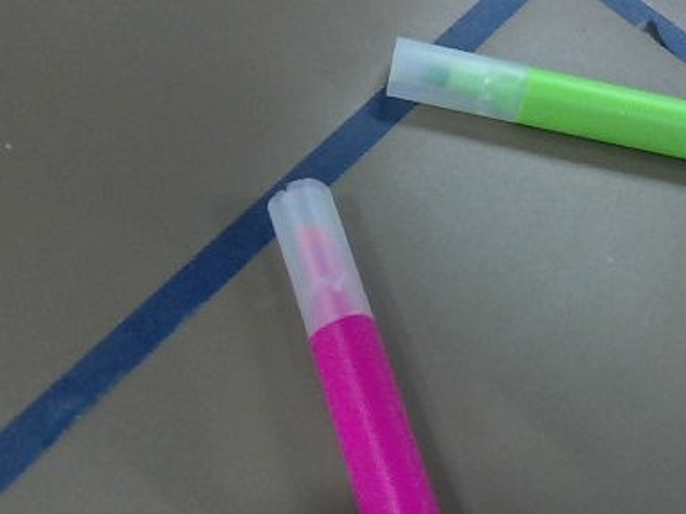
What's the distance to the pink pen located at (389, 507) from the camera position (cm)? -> 16.7 centimetres
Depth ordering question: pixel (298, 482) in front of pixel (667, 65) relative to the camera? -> yes
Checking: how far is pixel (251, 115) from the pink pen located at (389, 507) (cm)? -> 10.8 centimetres
